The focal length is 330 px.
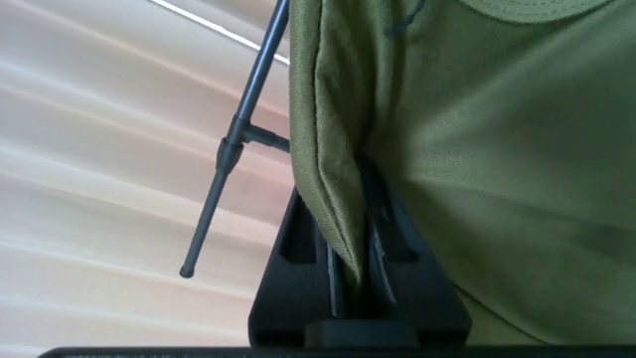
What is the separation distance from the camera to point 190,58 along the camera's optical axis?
2.265 ft

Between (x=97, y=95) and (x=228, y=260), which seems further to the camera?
(x=228, y=260)

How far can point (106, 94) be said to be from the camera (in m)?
0.699

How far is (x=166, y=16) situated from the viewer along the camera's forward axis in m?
0.641

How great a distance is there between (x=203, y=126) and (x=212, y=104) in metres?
0.059

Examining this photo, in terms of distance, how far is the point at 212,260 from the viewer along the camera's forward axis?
3.077ft

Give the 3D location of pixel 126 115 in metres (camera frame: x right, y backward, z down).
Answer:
(-0.432, -0.725, -0.148)

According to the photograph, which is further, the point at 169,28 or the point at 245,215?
the point at 245,215

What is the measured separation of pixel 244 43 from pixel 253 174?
316mm

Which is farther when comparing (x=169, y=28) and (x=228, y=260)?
(x=228, y=260)

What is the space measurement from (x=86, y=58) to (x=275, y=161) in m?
0.457

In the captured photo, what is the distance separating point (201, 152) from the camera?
792mm

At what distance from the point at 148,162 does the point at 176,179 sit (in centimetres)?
7.6

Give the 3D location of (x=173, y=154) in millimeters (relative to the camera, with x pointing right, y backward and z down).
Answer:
(-350, -783, -64)

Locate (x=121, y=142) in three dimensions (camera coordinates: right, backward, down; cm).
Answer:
(-45.9, -75.1, -9.0)

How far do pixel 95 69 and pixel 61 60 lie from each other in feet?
0.209

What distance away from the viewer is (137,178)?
80.9cm

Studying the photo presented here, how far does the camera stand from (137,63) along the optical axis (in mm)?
676

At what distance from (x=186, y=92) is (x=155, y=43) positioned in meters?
0.114

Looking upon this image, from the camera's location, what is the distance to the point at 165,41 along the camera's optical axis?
0.666 m

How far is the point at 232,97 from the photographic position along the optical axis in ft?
2.431
